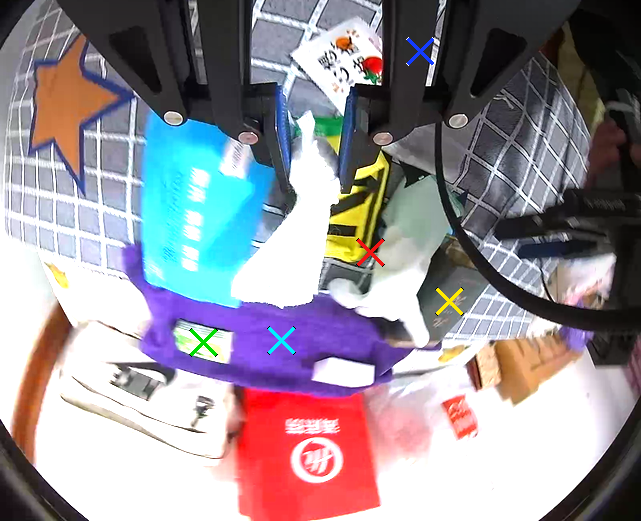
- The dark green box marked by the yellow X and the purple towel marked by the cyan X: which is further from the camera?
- I'd go with the purple towel.
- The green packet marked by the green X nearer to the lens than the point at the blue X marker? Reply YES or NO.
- NO
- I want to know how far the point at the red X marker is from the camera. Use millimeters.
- It's about 230 mm away.
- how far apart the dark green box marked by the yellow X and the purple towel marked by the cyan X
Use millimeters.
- Approximately 217 mm.
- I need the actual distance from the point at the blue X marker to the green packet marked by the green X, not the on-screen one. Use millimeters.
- Straight line: 330 mm.
